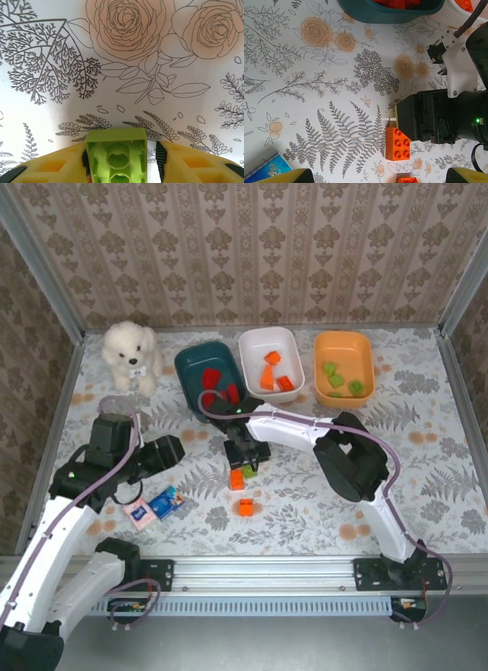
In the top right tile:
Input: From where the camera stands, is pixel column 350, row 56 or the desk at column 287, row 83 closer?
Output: Of pixel column 350, row 56 and the desk at column 287, row 83, the shallower in depth is the desk at column 287, row 83.
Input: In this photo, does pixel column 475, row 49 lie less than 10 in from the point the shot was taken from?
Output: yes
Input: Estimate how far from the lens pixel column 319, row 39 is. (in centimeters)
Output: Along the camera's viewing axis, pixel column 319, row 39 is 27.1 cm out.
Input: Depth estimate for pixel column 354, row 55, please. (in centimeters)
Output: Pixel column 354, row 55 sits 29.2 cm from the camera.
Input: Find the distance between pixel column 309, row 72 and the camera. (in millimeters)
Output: Relative to the camera, pixel column 309, row 72 sits at a depth of 259 mm.
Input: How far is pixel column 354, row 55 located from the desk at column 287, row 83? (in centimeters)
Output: Between pixel column 354, row 55 and the desk at column 287, row 83, the distance is 10.0 cm.
